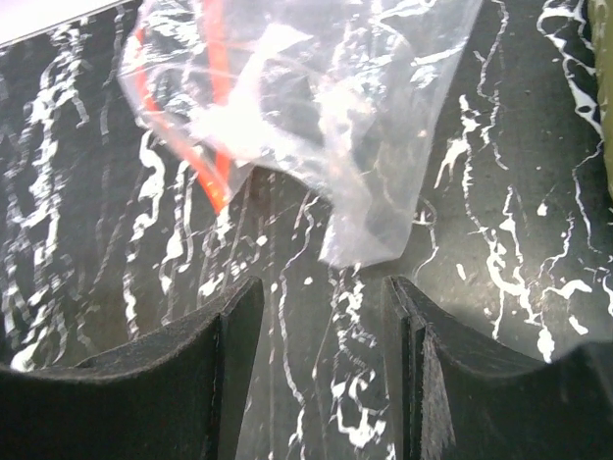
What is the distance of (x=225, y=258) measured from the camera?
1.076 feet

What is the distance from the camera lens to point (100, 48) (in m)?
0.439

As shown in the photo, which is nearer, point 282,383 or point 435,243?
point 435,243

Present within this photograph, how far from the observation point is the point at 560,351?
222 millimetres

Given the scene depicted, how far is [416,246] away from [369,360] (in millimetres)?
78

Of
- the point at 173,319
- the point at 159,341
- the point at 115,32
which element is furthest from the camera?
the point at 115,32

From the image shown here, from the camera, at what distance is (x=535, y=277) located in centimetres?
23.4

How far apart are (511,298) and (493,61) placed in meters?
0.154

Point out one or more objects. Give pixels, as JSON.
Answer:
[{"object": "zip-top bag", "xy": [320, 105]}, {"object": "zipper", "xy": [208, 179]}]

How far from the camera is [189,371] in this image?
0.268 ft

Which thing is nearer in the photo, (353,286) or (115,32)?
(353,286)

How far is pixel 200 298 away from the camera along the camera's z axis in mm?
330

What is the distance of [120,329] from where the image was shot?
358 mm

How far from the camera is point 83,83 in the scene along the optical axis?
0.438m

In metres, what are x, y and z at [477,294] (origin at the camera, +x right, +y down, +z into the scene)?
(0.102, 0.039, 0.246)

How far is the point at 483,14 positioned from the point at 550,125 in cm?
9.2

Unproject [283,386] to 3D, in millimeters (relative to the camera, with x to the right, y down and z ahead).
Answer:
(-15, 106, 288)

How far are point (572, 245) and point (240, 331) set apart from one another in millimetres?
200
